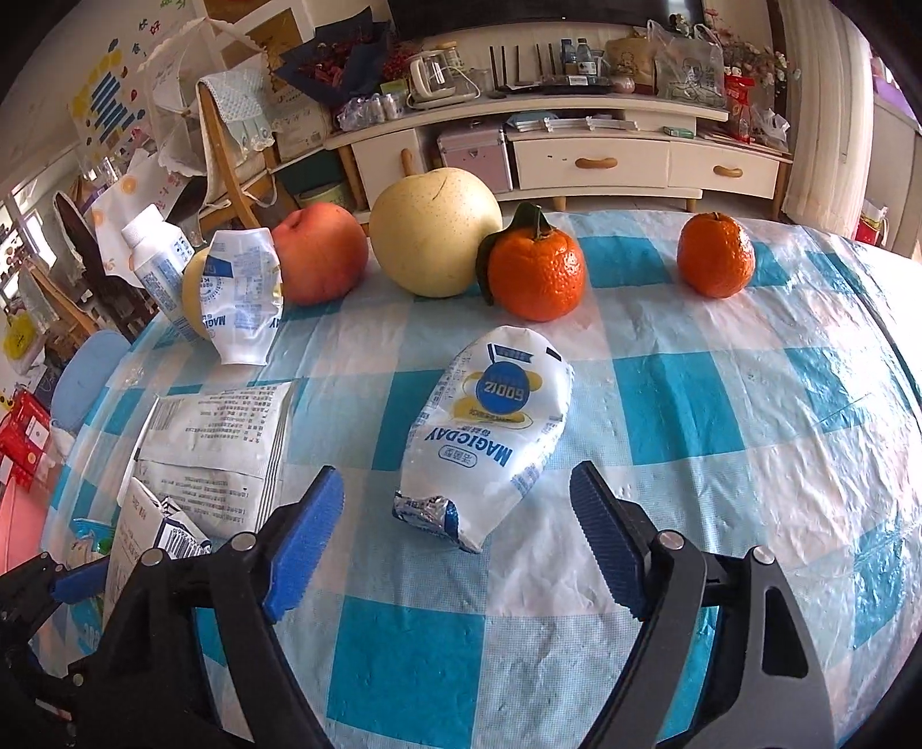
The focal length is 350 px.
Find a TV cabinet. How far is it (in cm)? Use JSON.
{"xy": [576, 155], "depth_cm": 94.9}
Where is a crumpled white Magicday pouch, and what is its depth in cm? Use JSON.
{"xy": [490, 426], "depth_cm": 12.9}
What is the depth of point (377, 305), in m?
0.227
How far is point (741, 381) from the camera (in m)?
0.131
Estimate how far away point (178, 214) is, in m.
0.963
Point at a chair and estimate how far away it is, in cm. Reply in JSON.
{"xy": [230, 150], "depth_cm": 84.2}
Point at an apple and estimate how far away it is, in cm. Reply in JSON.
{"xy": [320, 250], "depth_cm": 20.7}
